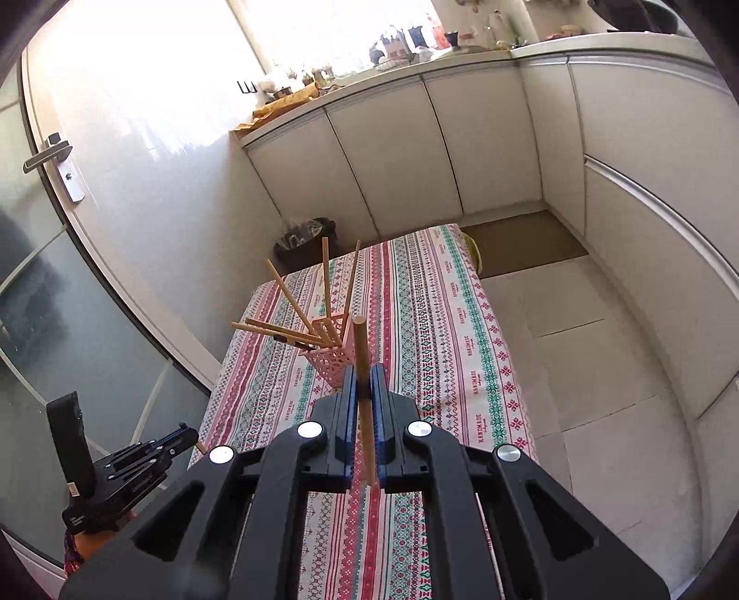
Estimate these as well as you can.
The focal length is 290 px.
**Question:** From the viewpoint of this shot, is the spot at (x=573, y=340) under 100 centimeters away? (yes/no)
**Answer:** yes

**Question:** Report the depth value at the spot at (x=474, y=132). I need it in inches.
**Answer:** 36.1

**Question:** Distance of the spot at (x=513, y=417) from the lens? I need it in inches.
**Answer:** 12.2

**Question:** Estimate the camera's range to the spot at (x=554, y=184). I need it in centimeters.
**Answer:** 88.9

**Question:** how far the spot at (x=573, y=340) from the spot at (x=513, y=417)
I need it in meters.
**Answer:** 0.520

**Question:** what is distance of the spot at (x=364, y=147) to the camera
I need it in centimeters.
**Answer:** 101.7

